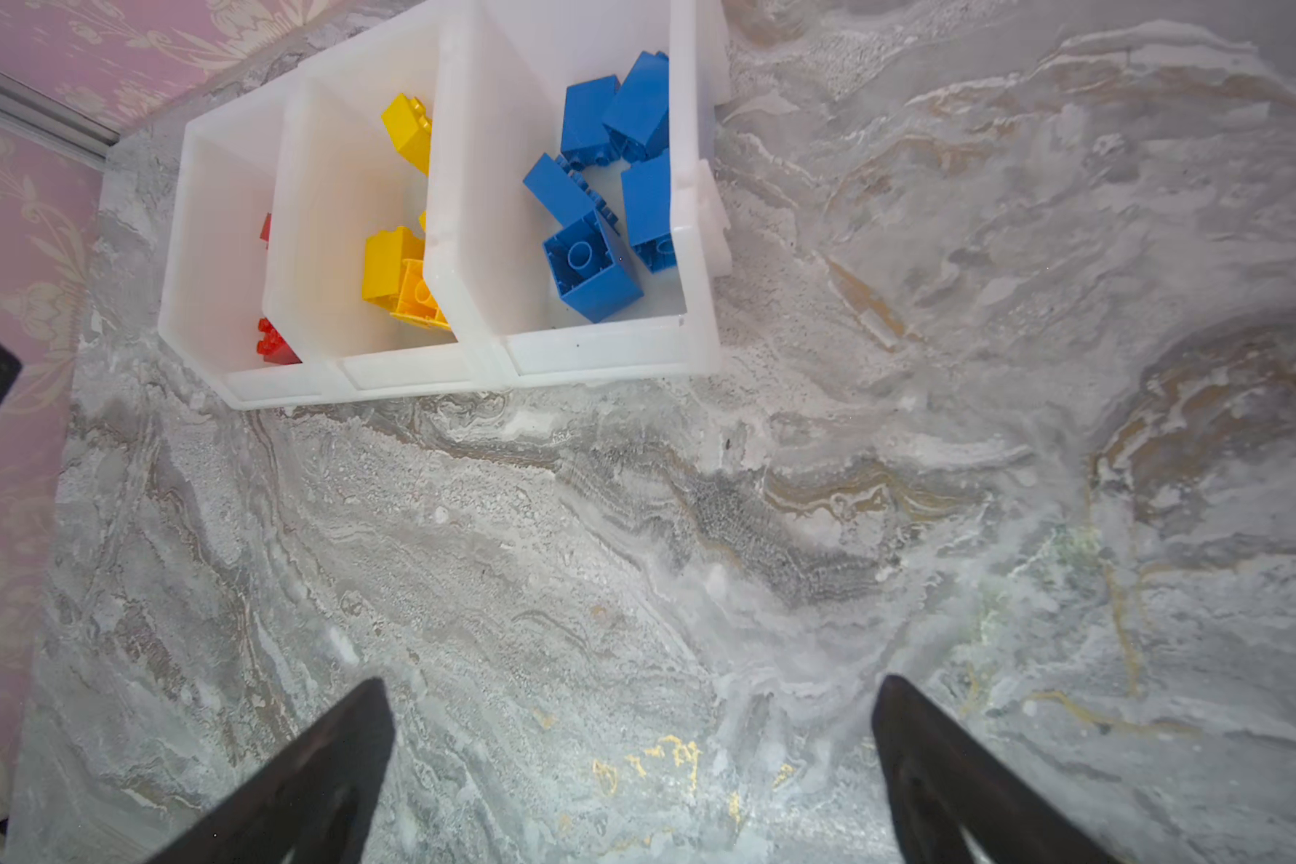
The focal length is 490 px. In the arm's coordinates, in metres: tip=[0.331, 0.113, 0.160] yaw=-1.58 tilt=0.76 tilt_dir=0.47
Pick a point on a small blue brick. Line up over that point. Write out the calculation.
Small blue brick: pixel (588, 147)
Spot straight below the gripper: (752, 599)
Offset right in the image ≈ -0.072 m
Offset up in the image ≈ 0.224 m
Image right, in the arm's axes = (cos(yaw), sin(yaw)) = (cos(-1.58), sin(-1.58)) = (-0.009, -1.000)
Image up, in the arm's axes = (-sin(yaw), cos(yaw)) = (1.000, -0.009)
Move = offset right * image right + offset up * image up = -0.072 * (-0.009, -1.000) + 0.224 * (1.000, -0.009) = (0.225, 0.070) m
Target = tip + move = (0.331, 0.113) + (0.225, 0.070) = (0.556, 0.183) m
Distance to move = sqrt(0.225^2 + 0.070^2) = 0.236 m
Lined up already (within 0.02 m)? 0.236 >= 0.02, so no
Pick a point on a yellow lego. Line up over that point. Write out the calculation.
Yellow lego: pixel (393, 246)
Spot straight below the gripper: (752, 599)
Offset right in the image ≈ -0.200 m
Offset up in the image ≈ 0.191 m
Image right, in the arm's axes = (cos(yaw), sin(yaw)) = (cos(-1.58), sin(-1.58)) = (-0.009, -1.000)
Image up, in the arm's axes = (-sin(yaw), cos(yaw)) = (1.000, -0.009)
Move = offset right * image right + offset up * image up = -0.200 * (-0.009, -1.000) + 0.191 * (1.000, -0.009) = (0.193, 0.198) m
Target = tip + move = (0.331, 0.113) + (0.193, 0.198) = (0.524, 0.311) m
Distance to move = sqrt(0.193^2 + 0.198^2) = 0.277 m
Lined up already (within 0.02 m)? 0.277 >= 0.02, so no
